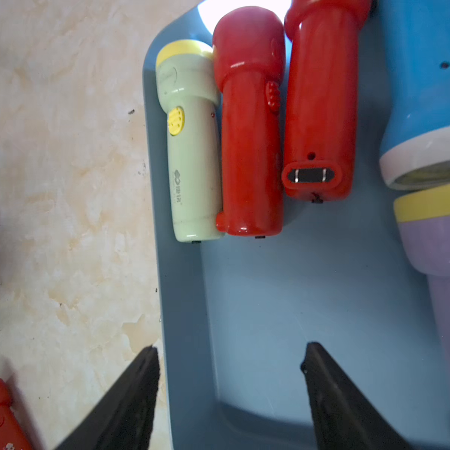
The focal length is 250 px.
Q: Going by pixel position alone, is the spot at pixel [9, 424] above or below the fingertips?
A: below
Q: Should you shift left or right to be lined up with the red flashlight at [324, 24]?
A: right
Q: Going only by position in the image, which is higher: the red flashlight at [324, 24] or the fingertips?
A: the red flashlight at [324, 24]
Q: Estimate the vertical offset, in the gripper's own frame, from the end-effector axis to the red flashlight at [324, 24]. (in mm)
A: up 113
